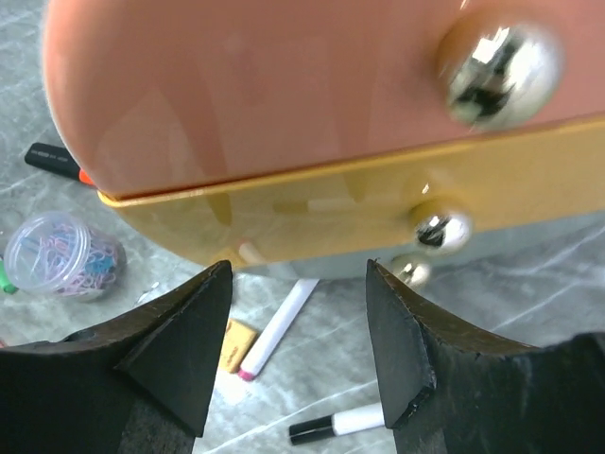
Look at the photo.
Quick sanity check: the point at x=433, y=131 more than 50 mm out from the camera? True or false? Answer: true
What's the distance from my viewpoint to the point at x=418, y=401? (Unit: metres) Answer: 0.075 m
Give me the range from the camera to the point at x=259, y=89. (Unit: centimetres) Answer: 8.6 cm
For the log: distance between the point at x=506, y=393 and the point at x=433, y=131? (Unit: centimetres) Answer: 6.9 cm
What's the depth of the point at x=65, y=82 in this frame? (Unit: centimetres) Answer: 8.2 cm
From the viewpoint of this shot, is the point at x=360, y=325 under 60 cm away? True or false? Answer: true
